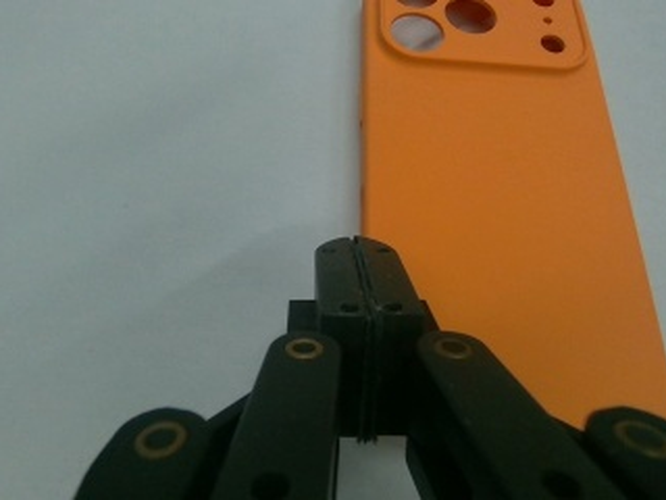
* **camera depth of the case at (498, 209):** 114 mm.
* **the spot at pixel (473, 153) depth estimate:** 136 mm.
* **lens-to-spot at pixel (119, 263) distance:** 120 mm.
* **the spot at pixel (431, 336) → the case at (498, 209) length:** 51 mm.
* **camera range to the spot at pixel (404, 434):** 81 mm.
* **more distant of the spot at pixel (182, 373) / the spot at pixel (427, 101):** The spot at pixel (427, 101).
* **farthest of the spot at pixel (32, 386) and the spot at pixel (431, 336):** The spot at pixel (32, 386).
